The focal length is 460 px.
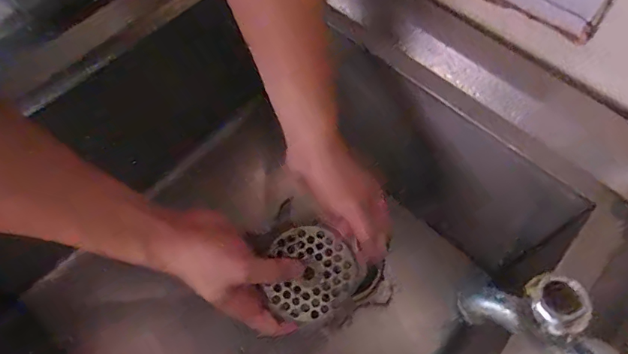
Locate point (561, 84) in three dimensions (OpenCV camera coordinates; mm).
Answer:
(240, -89, 441)

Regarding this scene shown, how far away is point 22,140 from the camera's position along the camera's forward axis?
37.3 centimetres

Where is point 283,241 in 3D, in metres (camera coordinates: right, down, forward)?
(-0.029, 0.063, 0.450)

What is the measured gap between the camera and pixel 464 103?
46.1 cm

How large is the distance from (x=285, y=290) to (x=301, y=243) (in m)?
0.048

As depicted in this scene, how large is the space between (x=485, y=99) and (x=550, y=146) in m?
0.076

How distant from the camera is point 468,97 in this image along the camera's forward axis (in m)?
0.459

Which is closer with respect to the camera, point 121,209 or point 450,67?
point 121,209

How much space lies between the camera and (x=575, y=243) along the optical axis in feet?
1.373

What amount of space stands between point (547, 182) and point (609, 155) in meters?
0.058

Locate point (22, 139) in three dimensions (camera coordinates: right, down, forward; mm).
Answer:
(-236, -30, 374)

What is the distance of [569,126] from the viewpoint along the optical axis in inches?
17.06

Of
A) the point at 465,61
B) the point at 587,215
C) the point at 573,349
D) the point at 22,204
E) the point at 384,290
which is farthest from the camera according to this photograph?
the point at 384,290

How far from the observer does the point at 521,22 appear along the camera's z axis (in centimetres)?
44.8

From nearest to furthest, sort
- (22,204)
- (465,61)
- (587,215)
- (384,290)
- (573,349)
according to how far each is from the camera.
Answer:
(573,349), (22,204), (587,215), (465,61), (384,290)

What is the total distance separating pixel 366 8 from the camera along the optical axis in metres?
0.491

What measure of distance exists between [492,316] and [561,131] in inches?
10.26

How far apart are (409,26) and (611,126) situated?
0.704 feet

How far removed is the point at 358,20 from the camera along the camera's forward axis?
0.498 meters

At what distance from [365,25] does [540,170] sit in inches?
9.17

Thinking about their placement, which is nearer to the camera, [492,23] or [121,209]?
[121,209]

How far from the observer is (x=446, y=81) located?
18.39 inches

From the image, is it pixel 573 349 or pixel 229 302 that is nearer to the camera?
pixel 573 349
